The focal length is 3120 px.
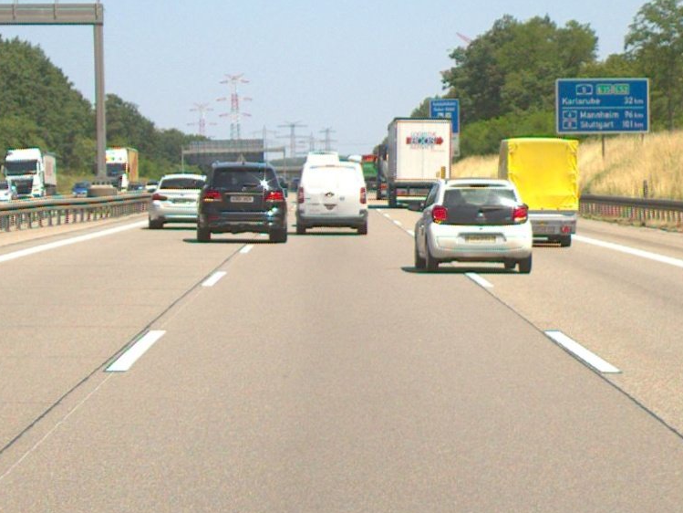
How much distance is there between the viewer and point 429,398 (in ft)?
67.1

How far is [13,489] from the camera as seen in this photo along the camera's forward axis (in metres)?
14.5

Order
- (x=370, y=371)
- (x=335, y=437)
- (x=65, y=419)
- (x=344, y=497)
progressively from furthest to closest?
(x=370, y=371) > (x=65, y=419) > (x=335, y=437) > (x=344, y=497)

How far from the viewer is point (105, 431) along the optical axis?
17.8 m

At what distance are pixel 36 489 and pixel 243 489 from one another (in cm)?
97

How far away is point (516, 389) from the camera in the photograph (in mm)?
21279

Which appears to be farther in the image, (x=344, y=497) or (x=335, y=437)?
(x=335, y=437)

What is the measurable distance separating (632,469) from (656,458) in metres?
0.73

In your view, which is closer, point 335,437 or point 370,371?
point 335,437

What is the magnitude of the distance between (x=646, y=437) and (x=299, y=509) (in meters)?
4.17

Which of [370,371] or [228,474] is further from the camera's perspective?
[370,371]

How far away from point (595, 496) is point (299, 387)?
701cm

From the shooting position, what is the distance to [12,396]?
20225 mm

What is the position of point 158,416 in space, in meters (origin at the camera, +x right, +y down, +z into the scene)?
(-1.11, 0.96, 18.85)

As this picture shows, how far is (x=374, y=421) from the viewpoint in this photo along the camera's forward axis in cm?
1853

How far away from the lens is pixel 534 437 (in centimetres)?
1752

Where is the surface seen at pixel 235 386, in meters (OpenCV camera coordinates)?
(-0.73, 0.89, 21.48)

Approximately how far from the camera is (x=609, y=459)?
53.0 ft

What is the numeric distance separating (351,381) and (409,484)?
697cm

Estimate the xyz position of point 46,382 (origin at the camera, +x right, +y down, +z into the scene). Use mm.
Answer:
(-2023, 863, 21461)

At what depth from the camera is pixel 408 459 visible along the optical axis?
16.1 metres

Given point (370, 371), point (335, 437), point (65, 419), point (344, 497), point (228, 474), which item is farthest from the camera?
point (370, 371)

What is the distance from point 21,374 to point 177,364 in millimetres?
1583
